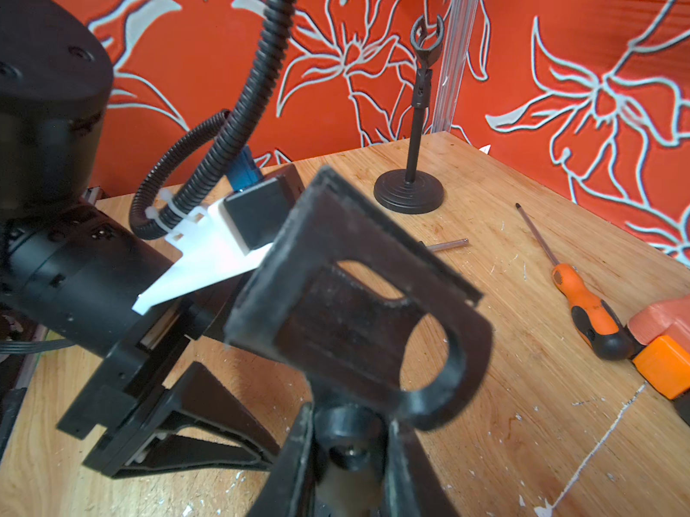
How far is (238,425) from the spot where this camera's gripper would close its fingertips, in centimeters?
8.4

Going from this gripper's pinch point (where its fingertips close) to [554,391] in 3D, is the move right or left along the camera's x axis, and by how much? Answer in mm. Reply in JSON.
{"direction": "right", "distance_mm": 182}

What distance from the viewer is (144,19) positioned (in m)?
0.420

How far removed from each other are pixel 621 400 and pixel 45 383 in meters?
0.504

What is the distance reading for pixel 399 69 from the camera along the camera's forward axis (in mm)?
613

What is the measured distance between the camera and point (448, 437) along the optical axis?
0.749 ft

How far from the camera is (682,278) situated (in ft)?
1.125

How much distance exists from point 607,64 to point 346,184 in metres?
0.574

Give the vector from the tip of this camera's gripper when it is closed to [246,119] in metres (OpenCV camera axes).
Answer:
(-0.037, -0.094, 0.004)

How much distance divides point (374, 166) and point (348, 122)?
146mm

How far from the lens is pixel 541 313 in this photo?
12.25 inches

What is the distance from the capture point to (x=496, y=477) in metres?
0.210

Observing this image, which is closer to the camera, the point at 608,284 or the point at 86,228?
the point at 86,228

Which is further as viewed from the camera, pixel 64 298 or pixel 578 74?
pixel 578 74

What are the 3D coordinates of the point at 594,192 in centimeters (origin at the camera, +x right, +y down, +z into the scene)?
(40.9, -10.1, 46.2)

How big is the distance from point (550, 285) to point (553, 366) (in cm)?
10.7

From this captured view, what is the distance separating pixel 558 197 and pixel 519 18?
308 millimetres

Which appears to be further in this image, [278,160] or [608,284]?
[278,160]

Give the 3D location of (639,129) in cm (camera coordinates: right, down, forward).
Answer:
(41.5, -16.9, 39.3)

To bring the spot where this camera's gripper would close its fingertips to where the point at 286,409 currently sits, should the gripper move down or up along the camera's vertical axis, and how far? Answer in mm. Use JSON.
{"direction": "down", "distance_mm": 69}

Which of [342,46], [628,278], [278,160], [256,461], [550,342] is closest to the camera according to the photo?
[256,461]

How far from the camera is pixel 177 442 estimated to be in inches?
6.13

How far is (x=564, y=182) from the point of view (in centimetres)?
50.2

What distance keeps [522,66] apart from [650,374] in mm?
505

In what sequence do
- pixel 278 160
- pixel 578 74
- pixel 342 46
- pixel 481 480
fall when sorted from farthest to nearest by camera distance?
pixel 278 160 → pixel 342 46 → pixel 578 74 → pixel 481 480

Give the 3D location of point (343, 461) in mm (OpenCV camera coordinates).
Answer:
(0, 45, 70)

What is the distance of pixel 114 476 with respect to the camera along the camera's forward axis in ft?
0.457
